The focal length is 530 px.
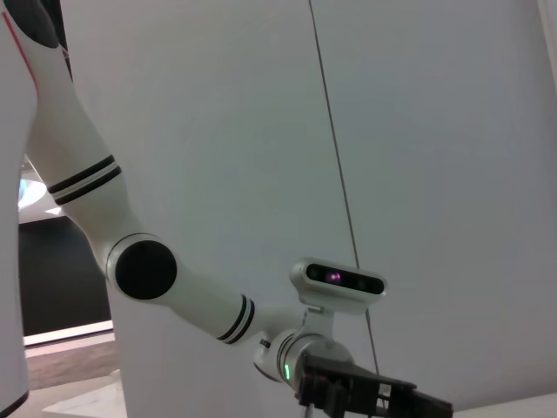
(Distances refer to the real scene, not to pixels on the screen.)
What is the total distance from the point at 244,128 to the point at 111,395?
0.939m

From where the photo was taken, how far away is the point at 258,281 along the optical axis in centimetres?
80.6

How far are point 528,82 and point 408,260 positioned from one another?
0.347m

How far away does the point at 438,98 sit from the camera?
0.840 m

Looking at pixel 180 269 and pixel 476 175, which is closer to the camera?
pixel 180 269

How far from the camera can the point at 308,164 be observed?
0.819 meters

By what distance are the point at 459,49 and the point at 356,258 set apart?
0.370 m

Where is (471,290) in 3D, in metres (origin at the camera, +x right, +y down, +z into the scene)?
(0.296, 0.127, 0.840)

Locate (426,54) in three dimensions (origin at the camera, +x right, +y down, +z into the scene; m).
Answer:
(0.225, -0.247, 0.839)

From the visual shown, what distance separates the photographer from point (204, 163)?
80.6 centimetres

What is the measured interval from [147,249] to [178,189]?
0.943ft

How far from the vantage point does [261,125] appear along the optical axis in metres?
0.814

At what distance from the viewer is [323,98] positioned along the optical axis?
0.823 meters

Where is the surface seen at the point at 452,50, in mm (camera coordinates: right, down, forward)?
(266, -253, 843)

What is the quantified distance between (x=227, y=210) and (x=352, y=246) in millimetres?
201

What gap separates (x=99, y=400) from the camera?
54.32 inches

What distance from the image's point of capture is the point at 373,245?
2.709 feet

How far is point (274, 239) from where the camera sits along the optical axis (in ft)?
2.659

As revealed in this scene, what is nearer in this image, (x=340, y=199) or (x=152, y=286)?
(x=152, y=286)

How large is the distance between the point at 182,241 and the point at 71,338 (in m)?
3.786
